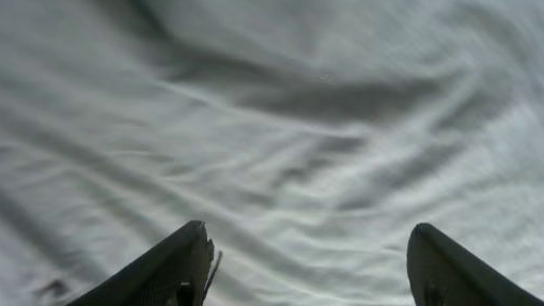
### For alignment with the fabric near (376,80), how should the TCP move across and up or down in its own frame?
right: 2.9 centimetres, up: 2.2 centimetres

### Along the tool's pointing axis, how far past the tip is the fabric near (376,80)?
7.0 centimetres

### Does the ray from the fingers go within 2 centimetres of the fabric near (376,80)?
no

